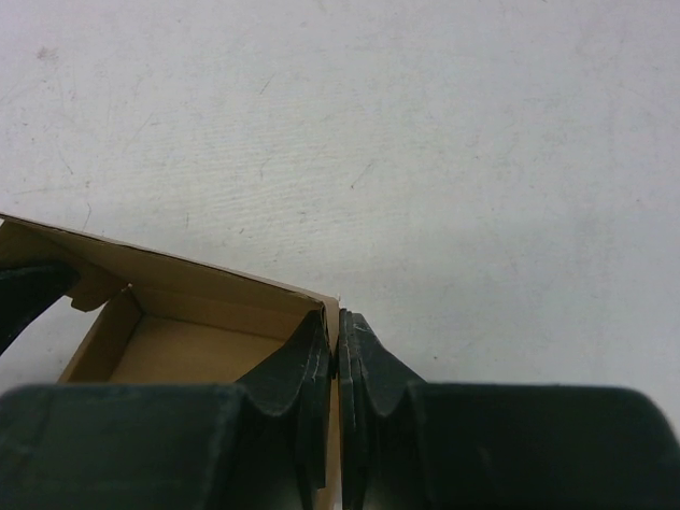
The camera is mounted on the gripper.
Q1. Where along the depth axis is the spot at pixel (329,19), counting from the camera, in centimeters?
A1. Estimated at 30.5 cm.

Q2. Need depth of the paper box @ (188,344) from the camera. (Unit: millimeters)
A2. Approximately 222 mm.

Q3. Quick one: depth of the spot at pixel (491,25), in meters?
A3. The depth is 0.287 m.

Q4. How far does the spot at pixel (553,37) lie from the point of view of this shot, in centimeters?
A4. It's roughly 27.8 cm from the lens.

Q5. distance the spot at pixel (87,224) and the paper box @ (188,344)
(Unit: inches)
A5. approx 4.4 in

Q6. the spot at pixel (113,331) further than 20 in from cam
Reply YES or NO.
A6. NO

